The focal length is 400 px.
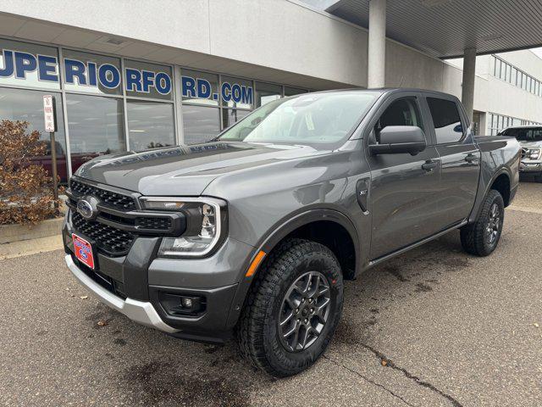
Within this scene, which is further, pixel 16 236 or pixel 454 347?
pixel 16 236

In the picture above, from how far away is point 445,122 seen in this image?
383 centimetres

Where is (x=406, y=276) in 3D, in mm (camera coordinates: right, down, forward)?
(1350, 728, 4012)

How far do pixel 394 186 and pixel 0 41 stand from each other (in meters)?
8.76

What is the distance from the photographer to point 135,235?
2.04 m

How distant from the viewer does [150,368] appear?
2.47 m

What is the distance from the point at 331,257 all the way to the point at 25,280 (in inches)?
128

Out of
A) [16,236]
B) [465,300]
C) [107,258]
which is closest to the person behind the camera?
[107,258]

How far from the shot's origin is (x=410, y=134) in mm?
2678

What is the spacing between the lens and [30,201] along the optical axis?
5547mm

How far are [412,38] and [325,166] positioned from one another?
53.3 ft

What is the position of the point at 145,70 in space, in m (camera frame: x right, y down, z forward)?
(-3.26, -3.44, 10.47)

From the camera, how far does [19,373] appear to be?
2.44 metres

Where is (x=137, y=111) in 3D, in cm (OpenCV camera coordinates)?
(-346, -238, 1046)

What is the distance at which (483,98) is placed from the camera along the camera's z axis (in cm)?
2652

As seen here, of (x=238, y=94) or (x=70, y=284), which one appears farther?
(x=238, y=94)

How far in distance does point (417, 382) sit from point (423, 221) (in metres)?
1.41

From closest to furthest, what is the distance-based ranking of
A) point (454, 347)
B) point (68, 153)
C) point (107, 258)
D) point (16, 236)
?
point (107, 258)
point (454, 347)
point (16, 236)
point (68, 153)

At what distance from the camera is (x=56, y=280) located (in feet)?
13.2

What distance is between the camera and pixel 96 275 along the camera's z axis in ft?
7.86

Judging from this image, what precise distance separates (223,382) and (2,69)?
8689 mm

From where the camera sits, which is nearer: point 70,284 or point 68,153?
point 70,284

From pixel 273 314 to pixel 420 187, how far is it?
5.71 feet
